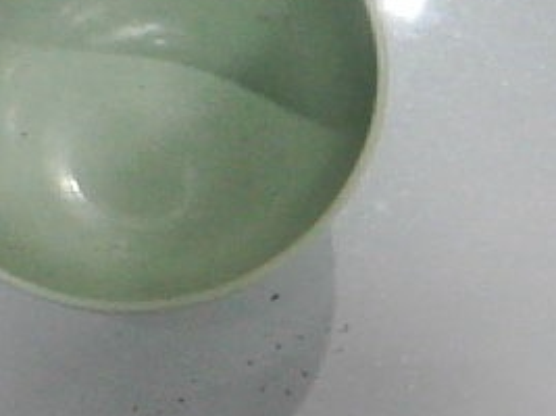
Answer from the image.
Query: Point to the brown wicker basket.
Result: Can't see any brown wicker basket
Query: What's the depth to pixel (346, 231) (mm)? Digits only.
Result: 333
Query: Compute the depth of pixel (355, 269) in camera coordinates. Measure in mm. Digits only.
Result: 329
